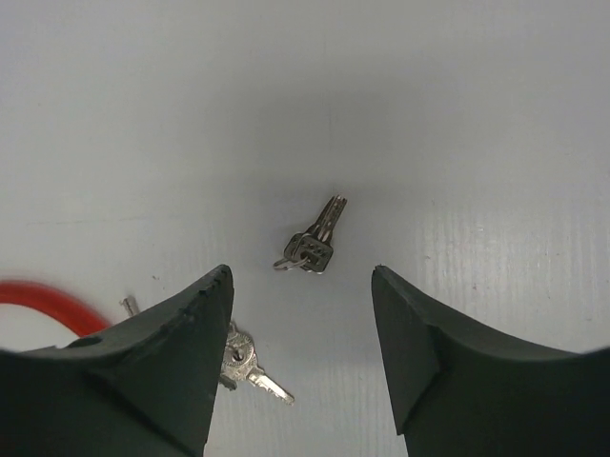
- For this image, determine the depth of the spot at pixel 457,185. I need it in inches.
= 7.1
- Depth reading at the spot at pixel 201,330 (inches)?
= 4.2
- How far do you reckon the spot at pixel 165,344 is from the spot at pixel 165,242 (inches)?
= 5.4
- Is the camera more than 1 in away from the spot at pixel 165,344? Return a boolean.
= true
